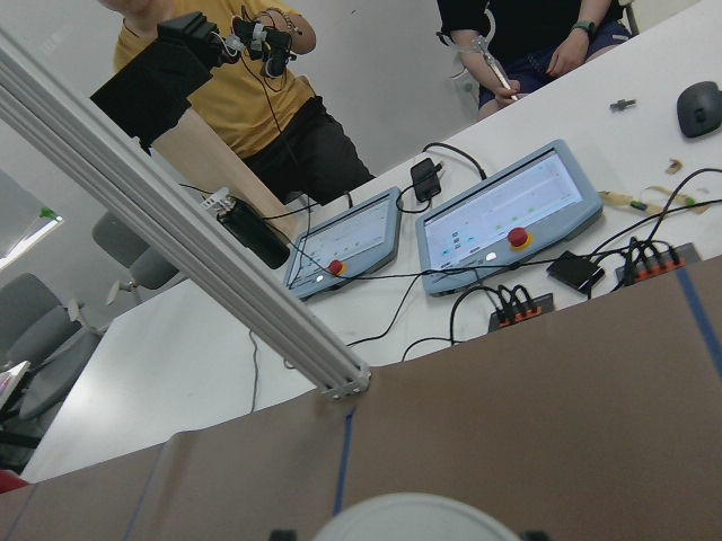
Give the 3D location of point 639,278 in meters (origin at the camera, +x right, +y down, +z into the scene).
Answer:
(0.333, 0.012, 0.628)

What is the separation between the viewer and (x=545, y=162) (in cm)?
87.9

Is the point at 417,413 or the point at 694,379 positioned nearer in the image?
the point at 694,379

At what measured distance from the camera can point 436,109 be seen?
2.464 m

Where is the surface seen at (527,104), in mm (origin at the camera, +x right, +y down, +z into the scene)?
(344, -344, 1089)

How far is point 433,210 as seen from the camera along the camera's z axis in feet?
3.248

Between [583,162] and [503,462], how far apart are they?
1.856ft

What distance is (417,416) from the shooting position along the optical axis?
596 millimetres

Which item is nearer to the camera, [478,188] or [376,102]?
[478,188]

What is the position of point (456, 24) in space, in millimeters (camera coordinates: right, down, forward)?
(301, -784, 1670)

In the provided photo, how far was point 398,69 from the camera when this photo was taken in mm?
2342

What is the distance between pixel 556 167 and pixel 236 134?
1.031 m

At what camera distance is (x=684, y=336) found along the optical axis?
1.557 feet

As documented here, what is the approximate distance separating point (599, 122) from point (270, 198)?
30.69 inches

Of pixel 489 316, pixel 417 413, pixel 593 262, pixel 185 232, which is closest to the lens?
pixel 185 232

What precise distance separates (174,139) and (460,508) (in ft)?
3.859

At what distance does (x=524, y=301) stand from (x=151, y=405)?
2.963 feet

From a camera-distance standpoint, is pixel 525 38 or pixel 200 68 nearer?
pixel 200 68

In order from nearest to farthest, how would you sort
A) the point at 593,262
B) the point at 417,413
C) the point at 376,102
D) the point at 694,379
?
the point at 694,379 < the point at 417,413 < the point at 593,262 < the point at 376,102

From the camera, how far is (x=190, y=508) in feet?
2.386

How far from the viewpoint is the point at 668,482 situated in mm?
407

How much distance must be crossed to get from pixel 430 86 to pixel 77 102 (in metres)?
2.140

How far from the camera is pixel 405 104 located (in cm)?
245.5
